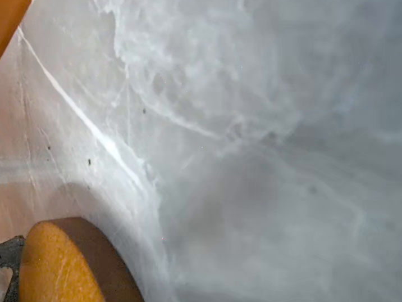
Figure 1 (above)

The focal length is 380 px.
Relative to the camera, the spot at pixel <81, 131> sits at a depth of 5 inches.
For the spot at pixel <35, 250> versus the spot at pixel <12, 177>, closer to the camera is the spot at pixel <35, 250>.
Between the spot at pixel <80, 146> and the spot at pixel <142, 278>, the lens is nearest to the spot at pixel <142, 278>.
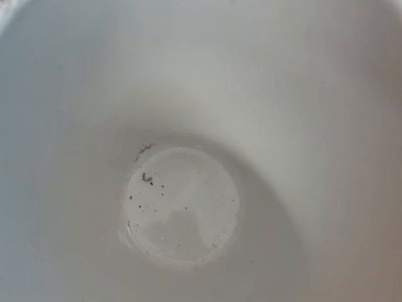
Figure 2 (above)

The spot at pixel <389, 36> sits 3 inches from the camera.
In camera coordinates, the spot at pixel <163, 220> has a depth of 6 inches.
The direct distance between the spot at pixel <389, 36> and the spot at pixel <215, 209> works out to 4 inches.
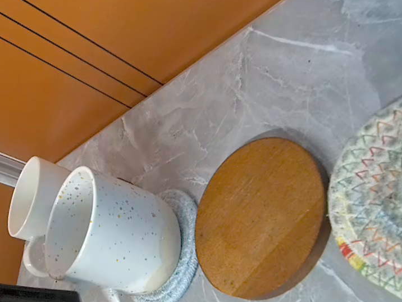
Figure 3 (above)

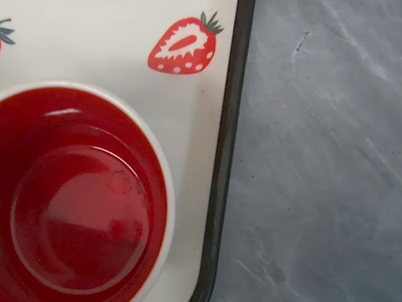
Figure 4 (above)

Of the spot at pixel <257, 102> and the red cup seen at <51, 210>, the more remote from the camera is the spot at pixel <257, 102>.
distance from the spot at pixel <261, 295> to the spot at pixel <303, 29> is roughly 6 inches
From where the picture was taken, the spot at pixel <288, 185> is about 9 inches away.
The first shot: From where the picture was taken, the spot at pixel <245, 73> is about 3 inches away.
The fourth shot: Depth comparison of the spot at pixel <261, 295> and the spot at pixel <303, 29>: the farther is the spot at pixel <303, 29>.
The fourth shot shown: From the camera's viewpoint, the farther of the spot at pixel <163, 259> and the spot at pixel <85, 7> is the spot at pixel <85, 7>.
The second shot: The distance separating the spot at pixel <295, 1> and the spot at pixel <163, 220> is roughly 4 inches.
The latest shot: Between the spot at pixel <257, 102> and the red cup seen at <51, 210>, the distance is 5 inches.
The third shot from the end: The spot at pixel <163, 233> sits 6 inches from the camera.
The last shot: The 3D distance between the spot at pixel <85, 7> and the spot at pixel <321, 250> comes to 7 inches.
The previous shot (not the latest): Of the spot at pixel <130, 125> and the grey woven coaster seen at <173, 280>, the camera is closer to the grey woven coaster seen at <173, 280>.
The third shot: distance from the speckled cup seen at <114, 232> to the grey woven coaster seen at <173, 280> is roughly 3 inches
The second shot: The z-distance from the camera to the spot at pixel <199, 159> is 7 inches.
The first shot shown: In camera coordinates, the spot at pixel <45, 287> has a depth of 5 inches.
